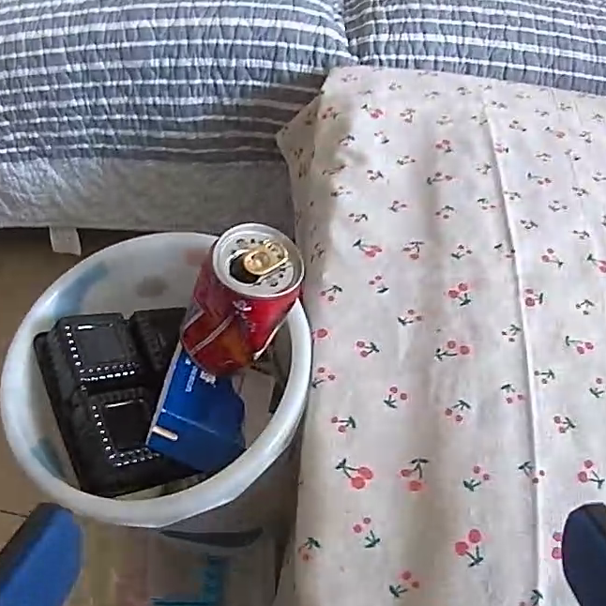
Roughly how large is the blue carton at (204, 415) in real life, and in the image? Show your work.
Actual span ~ 5.1 cm
Edges: (160, 395), (242, 433)
Span in pixels = sqrt((242 - 160)**2 + (433 - 395)**2) = 90 px
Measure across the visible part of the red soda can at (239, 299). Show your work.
Actual span ~ 5.1 cm
Edges: (198, 275), (280, 324)
Span in pixels = sqrt((280 - 198)**2 + (324 - 275)**2) = 96 px
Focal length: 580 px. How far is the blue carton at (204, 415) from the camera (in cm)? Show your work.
Depth = focal length * actual span / span in pixels = 580 * 5.1 / 90 = 32.9 cm
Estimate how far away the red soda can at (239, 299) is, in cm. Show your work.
Depth = focal length * actual span / span in pixels = 580 * 5.1 / 96 = 30.8 cm
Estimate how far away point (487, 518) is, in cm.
25.5
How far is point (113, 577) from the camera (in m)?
0.426
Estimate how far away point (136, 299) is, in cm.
39.4
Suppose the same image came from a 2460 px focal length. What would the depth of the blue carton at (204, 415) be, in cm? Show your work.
Depth = focal length * actual span / span in pixels = 2460 * 5.1 / 90 = 139.4 cm
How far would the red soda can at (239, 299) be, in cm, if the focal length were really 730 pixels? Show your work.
Depth = focal length * actual span / span in pixels = 730 * 5.1 / 96 = 38.8 cm
